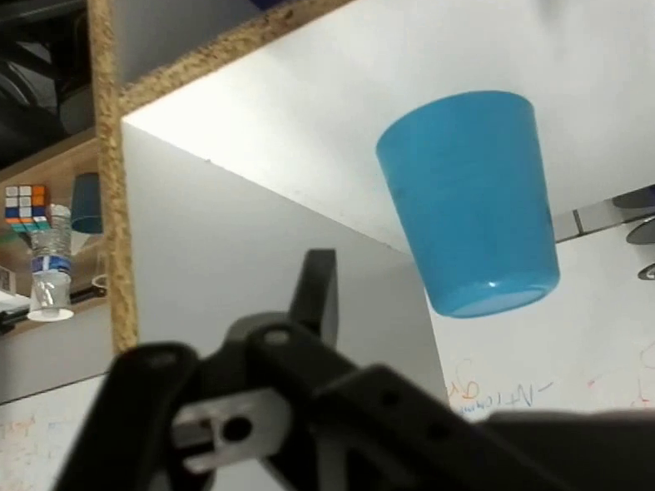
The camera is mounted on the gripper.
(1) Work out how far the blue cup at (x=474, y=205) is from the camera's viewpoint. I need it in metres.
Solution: 0.269 metres
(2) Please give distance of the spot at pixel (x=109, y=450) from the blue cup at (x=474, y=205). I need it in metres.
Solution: 0.211 metres
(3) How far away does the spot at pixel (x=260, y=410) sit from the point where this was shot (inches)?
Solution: 4.1 inches
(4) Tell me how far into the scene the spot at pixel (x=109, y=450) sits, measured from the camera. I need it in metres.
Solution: 0.087 metres
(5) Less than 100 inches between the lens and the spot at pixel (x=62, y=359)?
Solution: yes
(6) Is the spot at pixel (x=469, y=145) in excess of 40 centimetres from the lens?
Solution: no
